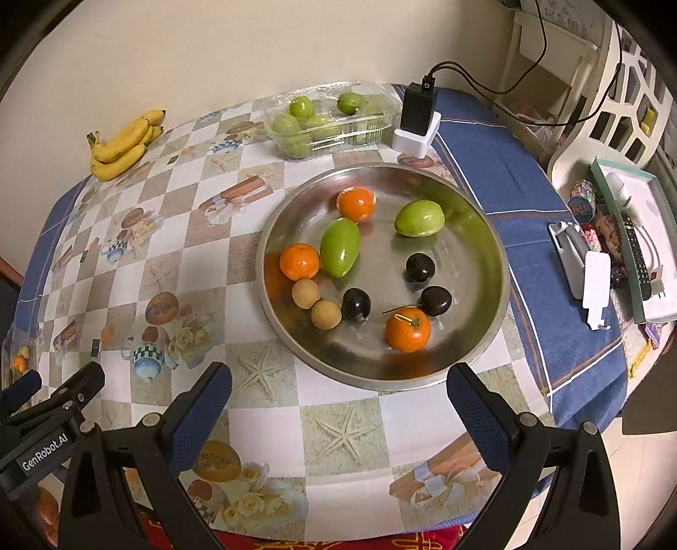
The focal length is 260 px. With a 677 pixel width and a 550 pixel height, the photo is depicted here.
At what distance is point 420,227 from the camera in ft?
0.763

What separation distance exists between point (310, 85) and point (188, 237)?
406 mm

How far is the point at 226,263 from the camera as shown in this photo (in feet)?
0.852

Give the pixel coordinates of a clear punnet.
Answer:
(329, 119)

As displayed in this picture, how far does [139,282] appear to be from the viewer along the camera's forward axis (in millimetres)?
259

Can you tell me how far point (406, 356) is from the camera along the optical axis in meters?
0.208

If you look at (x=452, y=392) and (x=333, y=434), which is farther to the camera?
(x=333, y=434)

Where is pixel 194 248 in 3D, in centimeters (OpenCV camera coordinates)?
(-16.8, -4.9, 27.1)

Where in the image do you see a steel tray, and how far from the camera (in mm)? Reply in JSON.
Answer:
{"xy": [486, 237], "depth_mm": 225}

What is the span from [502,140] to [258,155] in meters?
0.418

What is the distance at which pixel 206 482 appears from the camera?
16.2 cm

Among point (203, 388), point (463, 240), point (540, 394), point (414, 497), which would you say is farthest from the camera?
point (463, 240)

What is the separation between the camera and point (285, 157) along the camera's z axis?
323 millimetres

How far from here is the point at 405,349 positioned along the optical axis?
0.196 m

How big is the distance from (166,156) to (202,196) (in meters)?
0.195

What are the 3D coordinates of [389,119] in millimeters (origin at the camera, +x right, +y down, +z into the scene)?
(70, -228, 286)

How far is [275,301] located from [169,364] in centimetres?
13.8

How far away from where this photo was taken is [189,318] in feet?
0.776
